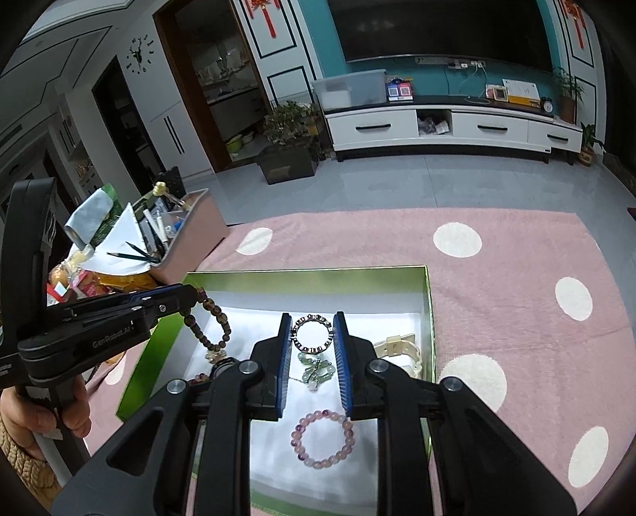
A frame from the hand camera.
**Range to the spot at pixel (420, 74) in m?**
1.26

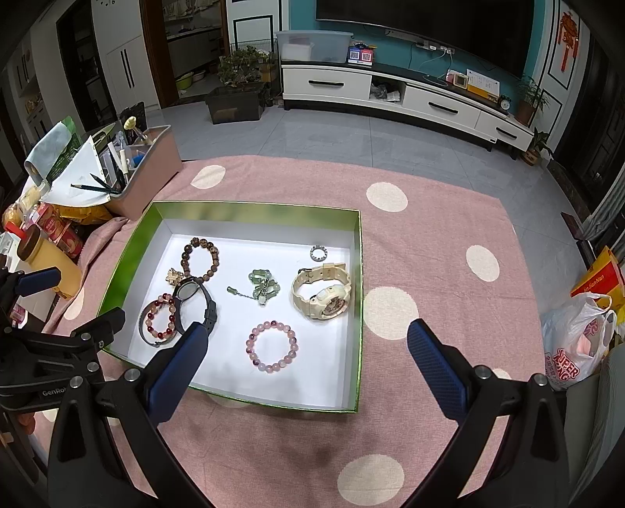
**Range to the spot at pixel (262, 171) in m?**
0.41

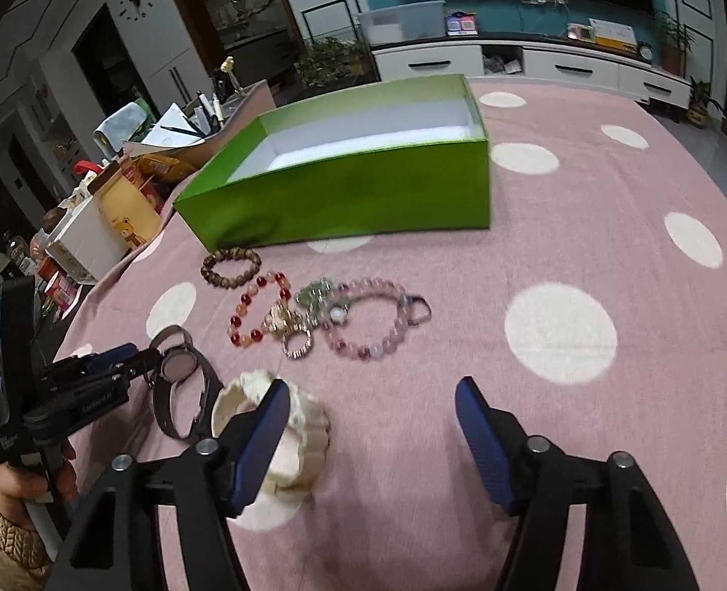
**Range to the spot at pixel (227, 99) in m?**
0.49

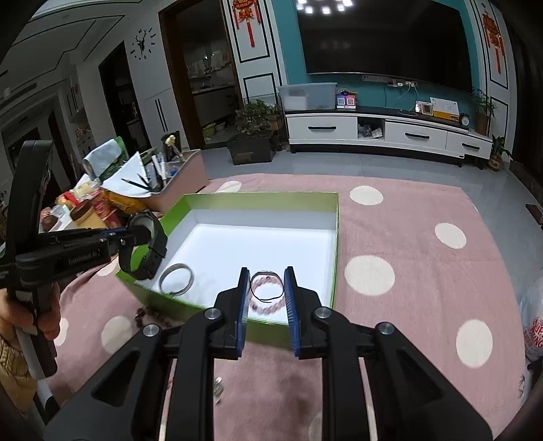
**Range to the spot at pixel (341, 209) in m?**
0.38

